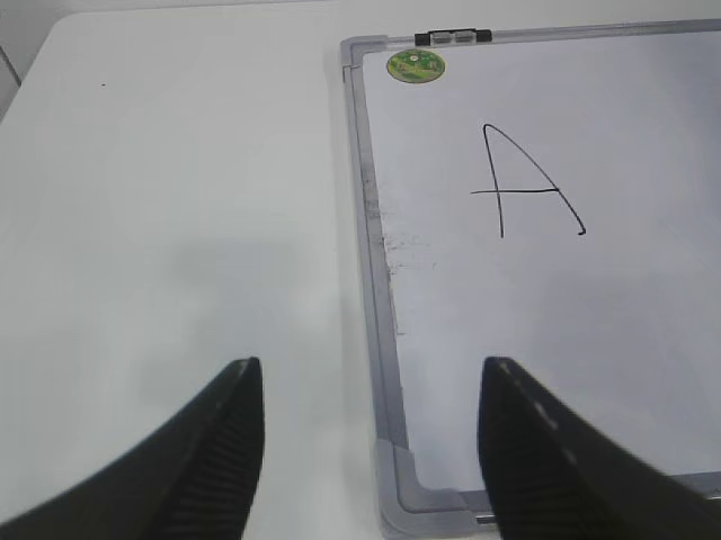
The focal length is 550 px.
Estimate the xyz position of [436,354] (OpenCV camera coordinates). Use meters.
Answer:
(0.048, 0.066, 0.352)

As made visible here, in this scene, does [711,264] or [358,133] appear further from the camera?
[358,133]

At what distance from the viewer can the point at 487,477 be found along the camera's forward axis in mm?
113

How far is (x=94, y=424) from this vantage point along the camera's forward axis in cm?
32.9

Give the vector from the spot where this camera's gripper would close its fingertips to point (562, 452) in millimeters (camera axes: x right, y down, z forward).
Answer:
(26, -6, -40)

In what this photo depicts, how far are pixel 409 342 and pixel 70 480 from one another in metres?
0.210

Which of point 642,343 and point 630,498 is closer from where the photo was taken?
point 630,498

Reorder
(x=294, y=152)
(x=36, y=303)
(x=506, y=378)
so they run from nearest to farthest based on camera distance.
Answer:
1. (x=506, y=378)
2. (x=36, y=303)
3. (x=294, y=152)

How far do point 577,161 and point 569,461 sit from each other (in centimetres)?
42.4

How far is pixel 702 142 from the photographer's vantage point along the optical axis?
1.547ft

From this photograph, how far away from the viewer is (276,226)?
424 mm

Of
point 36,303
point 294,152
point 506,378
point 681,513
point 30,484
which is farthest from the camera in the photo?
point 294,152

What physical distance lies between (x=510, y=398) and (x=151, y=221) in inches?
15.19

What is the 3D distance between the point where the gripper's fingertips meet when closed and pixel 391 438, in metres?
0.211

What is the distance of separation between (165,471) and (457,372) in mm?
285

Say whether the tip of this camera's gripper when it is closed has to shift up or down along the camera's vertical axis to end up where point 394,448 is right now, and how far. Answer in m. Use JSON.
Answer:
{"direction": "down", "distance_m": 0.076}

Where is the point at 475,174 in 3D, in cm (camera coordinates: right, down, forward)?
(9.4, -6.3, 45.4)

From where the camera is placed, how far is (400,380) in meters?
0.341

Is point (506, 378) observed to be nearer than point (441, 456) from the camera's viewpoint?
Yes

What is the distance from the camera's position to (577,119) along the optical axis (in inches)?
19.43

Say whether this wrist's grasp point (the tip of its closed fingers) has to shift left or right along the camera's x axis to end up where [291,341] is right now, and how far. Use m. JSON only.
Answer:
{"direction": "left", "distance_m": 0.048}

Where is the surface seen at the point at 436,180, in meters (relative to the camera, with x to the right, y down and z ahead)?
(0.062, -0.058, 0.450)

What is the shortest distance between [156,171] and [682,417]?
1.369ft

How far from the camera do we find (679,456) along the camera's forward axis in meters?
0.309

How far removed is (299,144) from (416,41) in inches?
7.68

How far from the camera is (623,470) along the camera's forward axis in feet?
0.249

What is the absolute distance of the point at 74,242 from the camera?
41.9 cm
